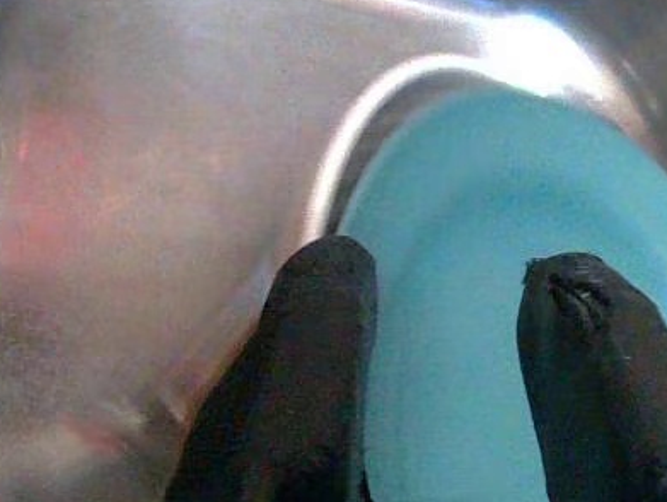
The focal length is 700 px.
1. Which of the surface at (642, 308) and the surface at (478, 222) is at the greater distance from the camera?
The surface at (478, 222).
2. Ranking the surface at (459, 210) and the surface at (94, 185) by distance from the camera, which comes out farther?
The surface at (94, 185).
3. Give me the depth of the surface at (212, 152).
Roughly 10.2 inches.
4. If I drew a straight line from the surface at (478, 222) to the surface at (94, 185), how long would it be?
Roughly 4.9 inches.
